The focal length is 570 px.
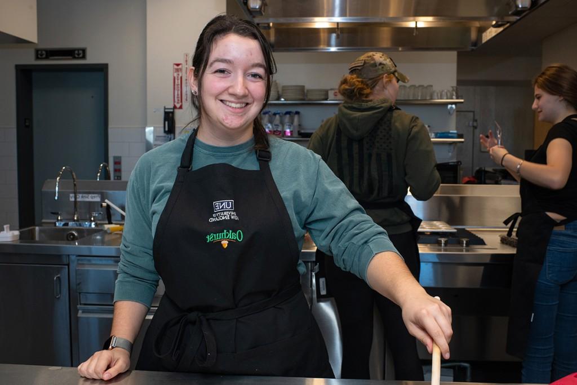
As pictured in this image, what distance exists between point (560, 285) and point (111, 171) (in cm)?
490

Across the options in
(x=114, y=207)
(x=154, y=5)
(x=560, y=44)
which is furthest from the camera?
(x=560, y=44)

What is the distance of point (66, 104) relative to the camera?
6.51 meters

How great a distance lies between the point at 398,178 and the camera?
8.30 feet

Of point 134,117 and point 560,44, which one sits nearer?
point 134,117

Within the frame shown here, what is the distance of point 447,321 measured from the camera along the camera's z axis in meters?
0.94

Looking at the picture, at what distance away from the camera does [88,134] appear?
6.54 m

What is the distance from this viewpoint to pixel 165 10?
18.9 feet

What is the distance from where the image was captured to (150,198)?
1.37m

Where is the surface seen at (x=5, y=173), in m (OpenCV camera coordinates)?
(-3.18, -0.22, 6.41)

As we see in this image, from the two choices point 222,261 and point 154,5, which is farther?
point 154,5

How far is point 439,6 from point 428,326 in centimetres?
201

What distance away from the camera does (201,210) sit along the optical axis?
1314 mm

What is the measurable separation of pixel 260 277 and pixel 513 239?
2.07 m

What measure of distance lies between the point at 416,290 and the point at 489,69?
9.82 metres

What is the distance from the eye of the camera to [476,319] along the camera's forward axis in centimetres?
352

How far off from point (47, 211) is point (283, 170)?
9.02 ft

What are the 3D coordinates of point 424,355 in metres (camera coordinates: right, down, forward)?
(0.83, 1.00, 3.52)

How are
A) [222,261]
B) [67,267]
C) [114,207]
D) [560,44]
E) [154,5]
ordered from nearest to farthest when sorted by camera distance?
[222,261]
[67,267]
[114,207]
[154,5]
[560,44]

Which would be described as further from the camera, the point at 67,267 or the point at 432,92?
the point at 432,92

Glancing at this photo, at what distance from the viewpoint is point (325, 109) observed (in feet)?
21.7

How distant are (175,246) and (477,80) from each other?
9.72 m

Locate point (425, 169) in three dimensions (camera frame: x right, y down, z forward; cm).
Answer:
(60, -10, 250)
